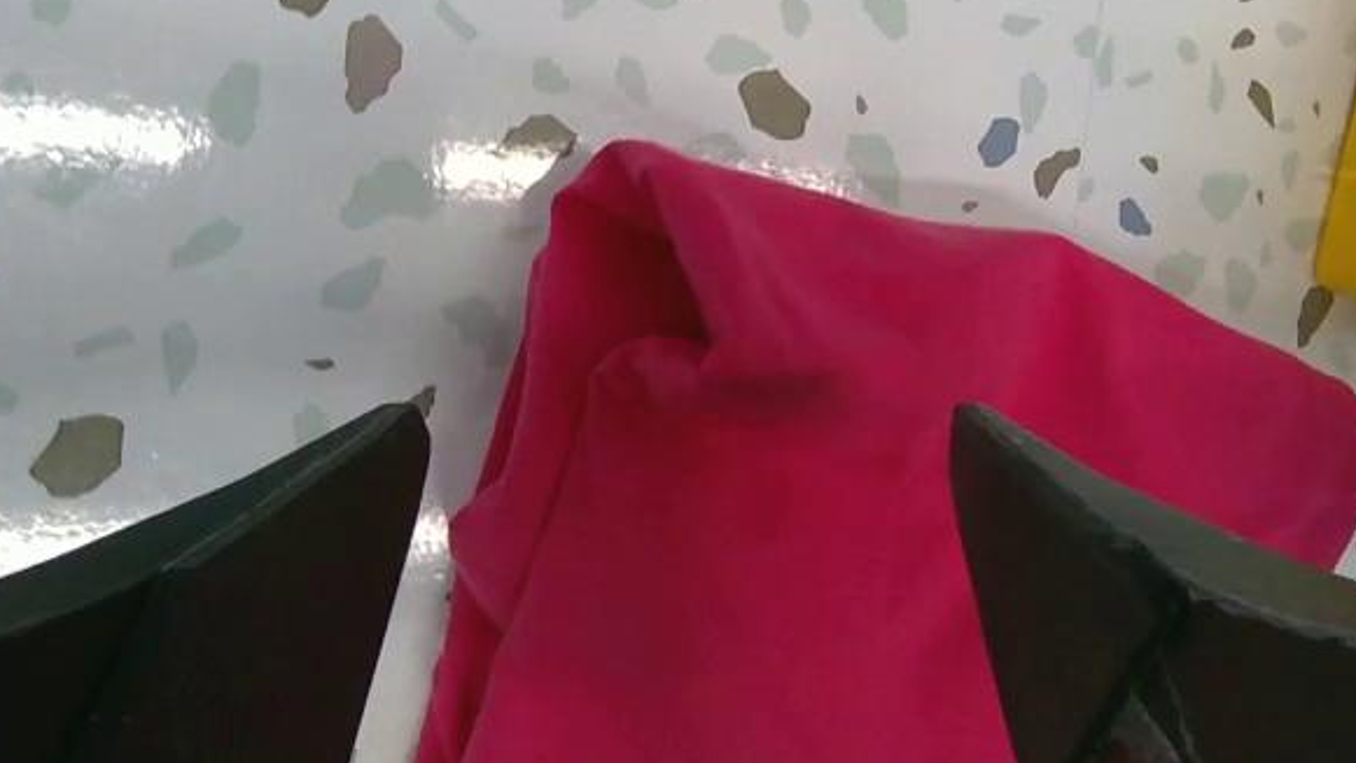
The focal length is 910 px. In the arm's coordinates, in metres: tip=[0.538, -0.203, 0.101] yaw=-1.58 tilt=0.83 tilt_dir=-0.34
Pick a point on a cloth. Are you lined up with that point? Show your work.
Cloth: at (710, 607)
Where the gripper would land if lowered straight down: (606, 366)
Error right in the image ≈ 0.024 m
Error up in the image ≈ -0.057 m
Image right, in the arm's axes = (cos(yaw), sin(yaw)) = (cos(-1.58), sin(-1.58)) = (-0.009, -1.000)
Image up, in the arm's axes = (-sin(yaw), cos(yaw)) = (1.000, -0.009)
Move = error right × image right + error up × image up = 0.024 × (-0.009, -1.000) + (-0.057) × (1.000, -0.009) = (-0.057, -0.023) m
Goal = tip + move = (0.538, -0.203) + (-0.057, -0.023) = (0.481, -0.226) m
Distance to move = √((-0.057)² + (-0.023)²) = 0.061 m
Lined up (within 0.02 m)? 0.061 ≥ 0.02, so no
